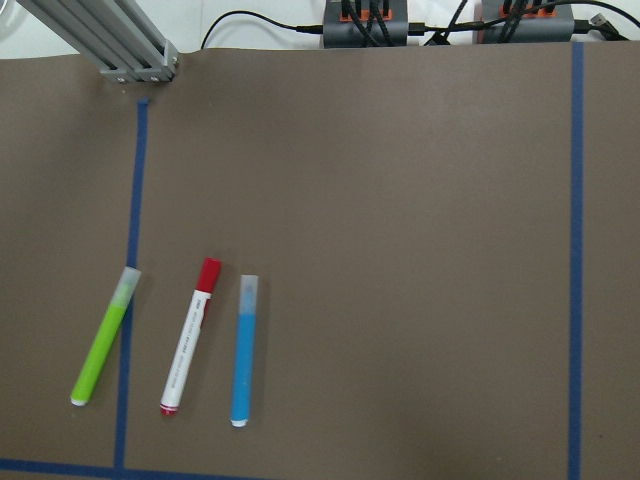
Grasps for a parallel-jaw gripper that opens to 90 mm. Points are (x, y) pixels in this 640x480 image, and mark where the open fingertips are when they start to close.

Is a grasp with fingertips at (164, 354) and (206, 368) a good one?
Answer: Yes

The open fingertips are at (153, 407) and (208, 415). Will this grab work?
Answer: No

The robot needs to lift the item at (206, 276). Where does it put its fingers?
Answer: [[174, 328], [212, 340]]

